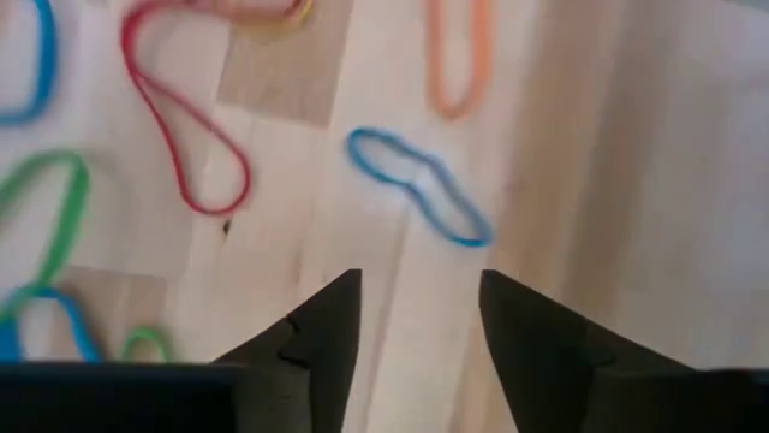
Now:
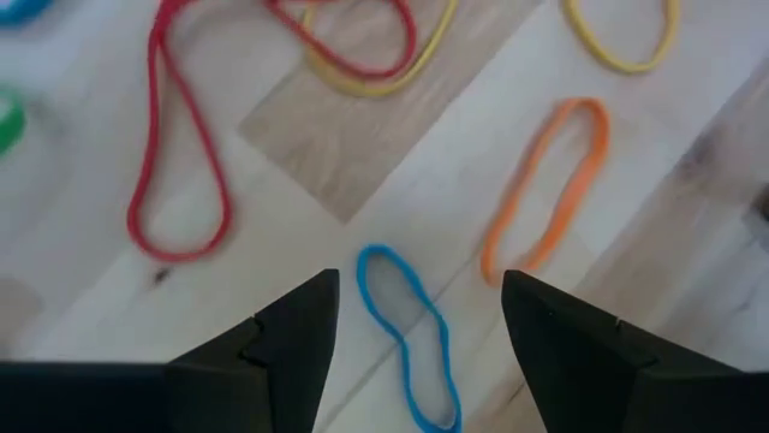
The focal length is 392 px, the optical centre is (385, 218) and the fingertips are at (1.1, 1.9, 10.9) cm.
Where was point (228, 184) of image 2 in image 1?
[233, 140]
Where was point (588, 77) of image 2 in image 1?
out of view
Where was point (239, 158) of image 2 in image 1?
[230, 119]
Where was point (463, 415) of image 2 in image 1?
[486, 222]
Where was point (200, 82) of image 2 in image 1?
[175, 82]
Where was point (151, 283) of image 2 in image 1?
[223, 234]
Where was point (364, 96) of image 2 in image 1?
[289, 32]
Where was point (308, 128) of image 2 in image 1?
[265, 74]
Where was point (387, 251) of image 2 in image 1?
[366, 131]
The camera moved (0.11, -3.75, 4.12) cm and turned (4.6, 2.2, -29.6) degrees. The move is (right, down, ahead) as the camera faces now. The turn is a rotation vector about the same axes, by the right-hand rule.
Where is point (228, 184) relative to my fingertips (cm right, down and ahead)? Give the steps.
Same point in image 1: (233, 140)
Lens distortion: small
Without the rotation = (233, 140) rotated by (-4.6, -2.2, 29.6) degrees = (270, 102)
Shift in y = 102 - 184 = -82 px
Pixels from centre = 102 - 218 = -116 px
Depth = (focal length * move down - pixels from centre * move ahead) / shift = (392 * (-3.75) - (-116) * 4.12) / (-82) = (-1470 - (-477.92)) / (-82) = -992.08 / (-82) = 12.1 cm
Right of the camera = (x - centre x) * depth / focal length = (228 - 385) * 12.1 / 392 = -4.8 cm
Down from the camera = (y - centre y) * depth / focal length = (184 - 218) * 12.1 / 392 = -1.0 cm
From the fingertips = (right, down, depth) - fingertips = (-4.8, -1.0, 12.1) - (1.1, 1.9, 10.9) = (-5.9, -2.9, 1.2) cm
Between the fingers? no
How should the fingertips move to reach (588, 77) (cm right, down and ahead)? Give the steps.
Same point in image 1: out of view, so can't triangulate
Depth by eye ~ 14.7 cm
Right of the camera = (x - centre x) * depth / focal length = (588 - 385) * 14.7 / 392 = 7.6 cm
Down from the camera = (y - centre y) * depth / focal length = (77 - 218) * 14.7 / 392 = -5.3 cm
From the fingertips = (right, down, depth) - fingertips = (7.6, -5.3, 14.7) - (1.1, 1.9, 10.9) = (6.5, -7.2, 3.8) cm
Between the fingers? no
